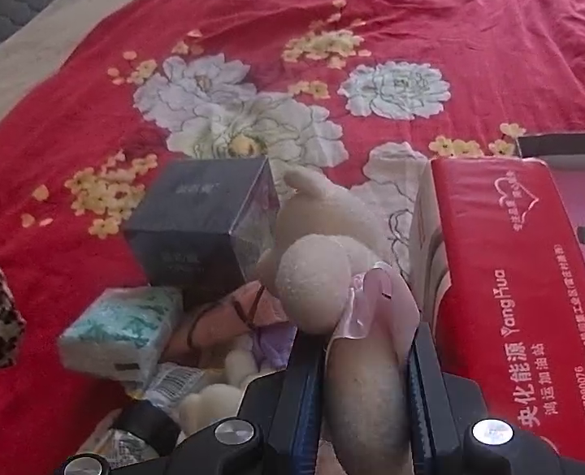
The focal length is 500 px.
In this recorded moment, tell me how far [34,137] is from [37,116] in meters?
0.04

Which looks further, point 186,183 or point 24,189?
point 24,189

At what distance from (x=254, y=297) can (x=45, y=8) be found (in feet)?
2.89

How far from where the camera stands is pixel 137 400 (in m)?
0.24

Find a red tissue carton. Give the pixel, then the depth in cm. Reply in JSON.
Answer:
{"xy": [501, 300], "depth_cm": 18.8}

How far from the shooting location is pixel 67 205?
39.9 cm

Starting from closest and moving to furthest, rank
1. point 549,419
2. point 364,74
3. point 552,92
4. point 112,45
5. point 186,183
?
point 549,419, point 186,183, point 552,92, point 364,74, point 112,45

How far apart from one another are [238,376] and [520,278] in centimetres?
13.7

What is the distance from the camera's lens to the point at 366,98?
0.45 meters

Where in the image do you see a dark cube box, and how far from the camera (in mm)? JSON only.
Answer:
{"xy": [205, 231], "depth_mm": 274}

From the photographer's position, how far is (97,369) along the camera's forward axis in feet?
0.81

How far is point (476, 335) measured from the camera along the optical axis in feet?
0.59

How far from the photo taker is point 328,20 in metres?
0.56

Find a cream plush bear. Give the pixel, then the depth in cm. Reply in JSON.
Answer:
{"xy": [334, 251], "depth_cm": 11.9}

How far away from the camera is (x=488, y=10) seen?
0.55 metres

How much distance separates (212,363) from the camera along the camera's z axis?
0.27m

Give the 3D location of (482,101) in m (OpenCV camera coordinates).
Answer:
(0.170, -0.123, 0.419)

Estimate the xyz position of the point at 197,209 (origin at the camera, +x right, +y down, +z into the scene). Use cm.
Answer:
(-5.6, -1.6, 29.1)

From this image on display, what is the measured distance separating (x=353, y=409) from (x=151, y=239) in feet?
0.72

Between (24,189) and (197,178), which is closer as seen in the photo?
(197,178)

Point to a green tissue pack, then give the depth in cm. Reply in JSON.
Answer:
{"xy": [123, 328], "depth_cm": 25.7}
